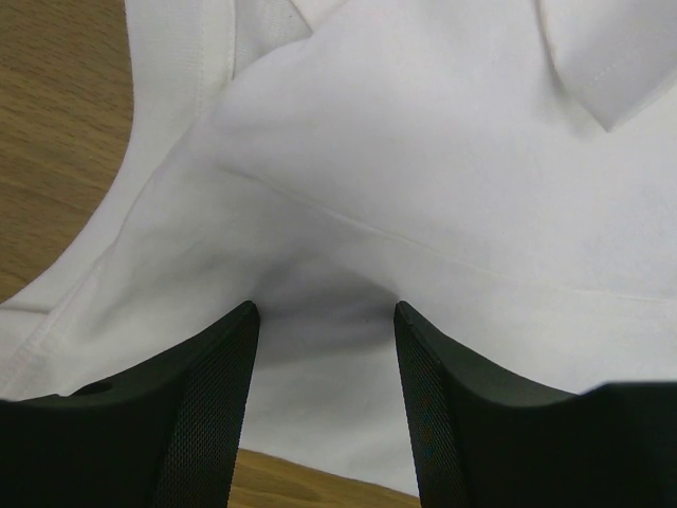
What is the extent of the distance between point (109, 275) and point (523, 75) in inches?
6.08

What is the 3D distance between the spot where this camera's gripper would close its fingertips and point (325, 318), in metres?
0.004

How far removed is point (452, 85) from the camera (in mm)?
134

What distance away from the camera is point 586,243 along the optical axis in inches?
5.88

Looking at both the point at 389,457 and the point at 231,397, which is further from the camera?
the point at 389,457

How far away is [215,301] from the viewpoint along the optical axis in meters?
0.149

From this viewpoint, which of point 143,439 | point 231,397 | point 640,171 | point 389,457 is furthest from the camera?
point 389,457

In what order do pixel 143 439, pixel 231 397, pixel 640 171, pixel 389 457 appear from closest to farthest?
pixel 143 439
pixel 231 397
pixel 640 171
pixel 389 457

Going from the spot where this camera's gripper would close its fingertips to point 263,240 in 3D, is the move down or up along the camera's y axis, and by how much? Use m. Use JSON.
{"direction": "up", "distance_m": 0.025}

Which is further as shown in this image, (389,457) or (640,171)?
(389,457)

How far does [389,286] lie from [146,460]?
0.098 metres

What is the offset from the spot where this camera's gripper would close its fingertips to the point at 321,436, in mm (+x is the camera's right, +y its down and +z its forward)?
(-2, 54, 19)

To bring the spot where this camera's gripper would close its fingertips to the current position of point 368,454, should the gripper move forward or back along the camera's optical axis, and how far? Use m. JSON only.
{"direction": "forward", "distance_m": 0.022}

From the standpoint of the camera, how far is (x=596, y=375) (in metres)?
0.166

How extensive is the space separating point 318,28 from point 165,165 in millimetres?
65

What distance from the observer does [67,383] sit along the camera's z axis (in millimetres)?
155

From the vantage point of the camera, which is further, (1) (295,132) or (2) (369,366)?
(2) (369,366)

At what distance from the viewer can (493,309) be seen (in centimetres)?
15.6

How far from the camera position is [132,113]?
0.133 m

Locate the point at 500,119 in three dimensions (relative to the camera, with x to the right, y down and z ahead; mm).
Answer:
(53, -47, 138)

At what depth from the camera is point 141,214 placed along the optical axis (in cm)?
13.5

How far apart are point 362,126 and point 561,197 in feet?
0.245

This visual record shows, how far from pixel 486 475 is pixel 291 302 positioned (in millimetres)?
99

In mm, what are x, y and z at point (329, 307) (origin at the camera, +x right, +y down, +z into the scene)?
(-4, 18, 151)

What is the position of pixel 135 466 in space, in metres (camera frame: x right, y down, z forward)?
(-0.032, 0.033, 0.065)

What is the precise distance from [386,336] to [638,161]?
0.107m

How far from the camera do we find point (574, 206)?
0.146 metres
